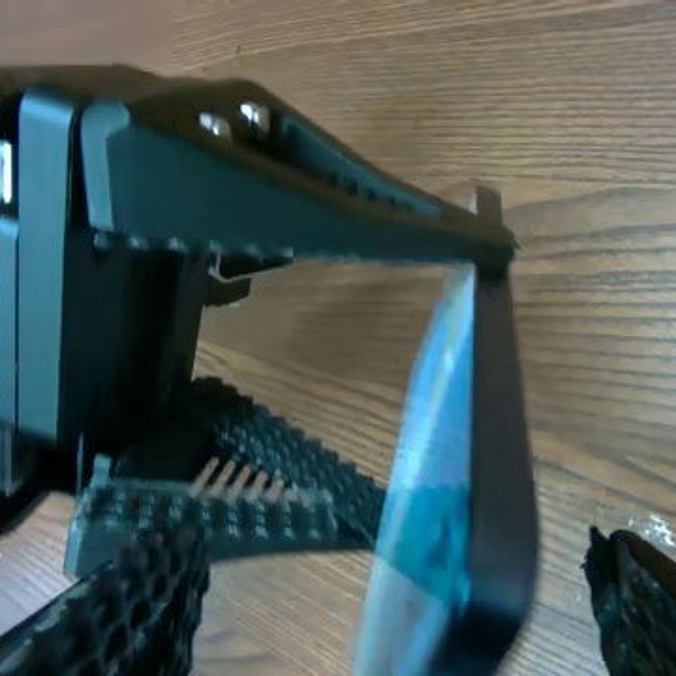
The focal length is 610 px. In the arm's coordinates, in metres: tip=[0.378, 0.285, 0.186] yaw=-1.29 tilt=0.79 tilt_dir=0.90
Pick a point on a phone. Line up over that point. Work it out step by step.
Phone: pixel (459, 451)
Where the gripper would land: (638, 493)
Offset right in the image ≈ 0.015 m (measured in the arm's xy plane; from this camera angle, the point appears left of the landing spot)
Offset up in the image ≈ 0.016 m
Image right, in the arm's axes = (cos(yaw), sin(yaw)) = (cos(-1.29), sin(-1.29)) = (0.277, -0.961)
Image up, in the arm's axes = (-sin(yaw), cos(yaw)) = (0.961, 0.277)
Move = offset right × image right + offset up × image up = 0.015 × (0.277, -0.961) + 0.016 × (0.961, 0.277) = (0.020, -0.010) m
New position = tip + move = (0.378, 0.285) + (0.020, -0.010) = (0.398, 0.275) m
Length of the move = √(0.020² + (-0.010)²) = 0.022 m
Lined up before the move (within 0.02 m)? 0.022 ≥ 0.02, so no
